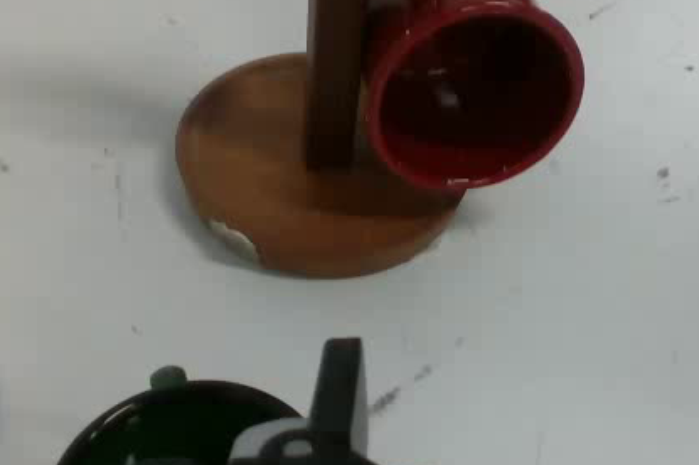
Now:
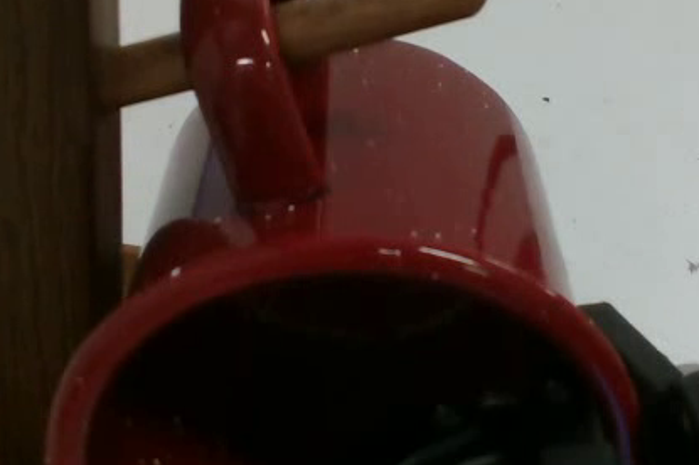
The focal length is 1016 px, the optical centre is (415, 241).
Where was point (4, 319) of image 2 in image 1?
[327, 58]
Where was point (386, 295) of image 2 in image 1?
[463, 33]
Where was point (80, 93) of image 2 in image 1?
out of view
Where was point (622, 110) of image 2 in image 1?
out of view
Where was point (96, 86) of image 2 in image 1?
out of view
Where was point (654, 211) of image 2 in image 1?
out of view
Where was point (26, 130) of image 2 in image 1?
out of view
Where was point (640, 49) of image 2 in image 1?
out of view
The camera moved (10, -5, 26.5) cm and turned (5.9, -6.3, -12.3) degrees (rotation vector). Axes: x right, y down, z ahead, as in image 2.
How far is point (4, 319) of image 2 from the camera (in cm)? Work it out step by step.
Match in image 1: (327, 58)
Lens distortion: small
With the camera's turn undone = (327, 58) rotated by (-5.9, 6.3, 12.3) degrees = (468, 162)
Shift in x = 468 - 4 = 464 px
Pixels from centre = 468 - 415 = 53 px
Depth = (focal length * move right - pixels from centre * move ahead) / shift = (1016 * 10 - 53 * 26.5) / 464 = (10160 - 1404.5) / 464 = 8755.5 / 464 = 18.9 cm
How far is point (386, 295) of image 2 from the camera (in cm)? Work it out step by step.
Match in image 1: (463, 33)
Lens distortion: small
With the camera's turn undone = (463, 33) rotated by (-5.9, 6.3, 12.3) degrees = (606, 164)
Shift in x = 606 - 386 = 220 px
Pixels from centre = 606 - 415 = 191 px
Depth = (focal length * move right - pixels from centre * move ahead) / shift = (1016 * 10 - 191 * 26.5) / 220 = (10160 - 5061.5) / 220 = 5098.5 / 220 = 23.2 cm
